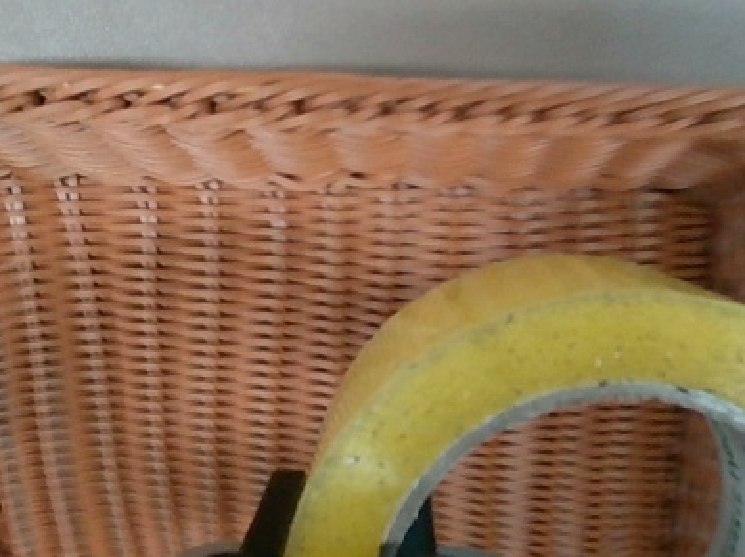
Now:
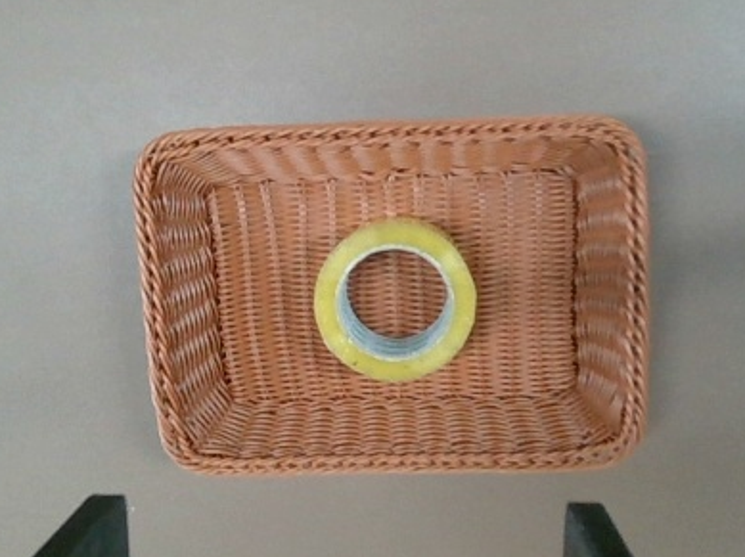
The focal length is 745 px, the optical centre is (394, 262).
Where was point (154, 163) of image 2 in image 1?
out of view
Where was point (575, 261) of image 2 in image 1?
hidden
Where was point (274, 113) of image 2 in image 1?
[90, 32]
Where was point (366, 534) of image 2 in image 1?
out of view
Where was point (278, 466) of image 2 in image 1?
out of view
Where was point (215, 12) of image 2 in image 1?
out of view
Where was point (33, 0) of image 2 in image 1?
out of view
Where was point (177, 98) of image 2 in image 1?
out of view
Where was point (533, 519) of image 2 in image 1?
out of view
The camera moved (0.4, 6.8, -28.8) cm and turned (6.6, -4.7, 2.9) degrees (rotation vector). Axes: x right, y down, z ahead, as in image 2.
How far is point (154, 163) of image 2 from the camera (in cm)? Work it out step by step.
Match in image 1: out of view, so can't triangulate
Depth ≈ 50.2 cm
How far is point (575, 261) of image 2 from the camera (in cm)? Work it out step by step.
Match in image 1: hidden, so can't triangulate
Depth ≈ 55.8 cm
